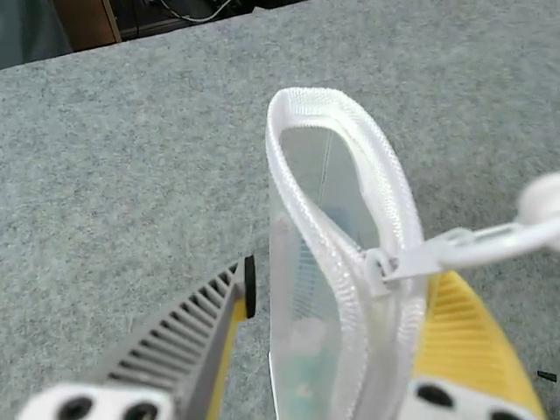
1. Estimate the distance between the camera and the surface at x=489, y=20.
21 in
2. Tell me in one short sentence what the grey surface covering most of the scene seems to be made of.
It seems to be made of a felt-like fabric.
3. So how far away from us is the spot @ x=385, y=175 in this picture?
5 in
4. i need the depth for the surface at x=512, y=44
20 in
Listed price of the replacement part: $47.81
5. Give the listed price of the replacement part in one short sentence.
The listed price of the replacement part is $47.81.
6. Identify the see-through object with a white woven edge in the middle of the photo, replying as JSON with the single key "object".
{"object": "zippered pouch"}
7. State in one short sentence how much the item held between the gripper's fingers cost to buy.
I can't tell what it cost from the photo.
